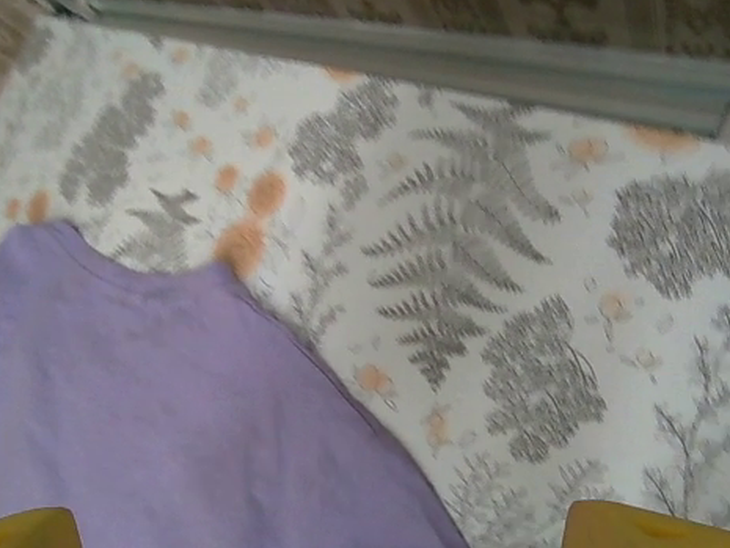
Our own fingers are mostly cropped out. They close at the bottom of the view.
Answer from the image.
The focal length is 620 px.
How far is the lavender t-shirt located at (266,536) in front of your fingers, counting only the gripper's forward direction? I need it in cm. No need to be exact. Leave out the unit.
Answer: 17
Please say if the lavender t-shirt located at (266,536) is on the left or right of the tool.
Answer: left
